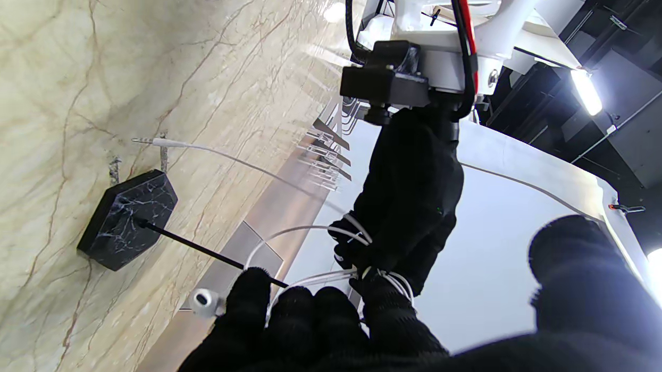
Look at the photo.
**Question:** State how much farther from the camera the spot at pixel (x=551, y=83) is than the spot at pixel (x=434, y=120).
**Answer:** 372.1 cm

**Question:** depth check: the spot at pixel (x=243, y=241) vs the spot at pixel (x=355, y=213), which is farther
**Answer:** the spot at pixel (x=243, y=241)

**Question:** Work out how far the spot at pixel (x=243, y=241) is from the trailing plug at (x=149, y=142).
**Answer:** 41.3 cm

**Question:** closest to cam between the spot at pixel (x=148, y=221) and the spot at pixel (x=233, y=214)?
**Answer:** the spot at pixel (x=148, y=221)

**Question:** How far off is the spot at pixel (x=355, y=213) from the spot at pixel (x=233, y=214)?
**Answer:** 35.0 cm

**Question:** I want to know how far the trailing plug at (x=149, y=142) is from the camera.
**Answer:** 25.3 cm

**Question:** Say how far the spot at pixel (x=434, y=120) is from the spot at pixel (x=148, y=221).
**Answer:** 26.9 cm

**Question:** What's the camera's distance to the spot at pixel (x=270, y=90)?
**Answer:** 45.5 cm

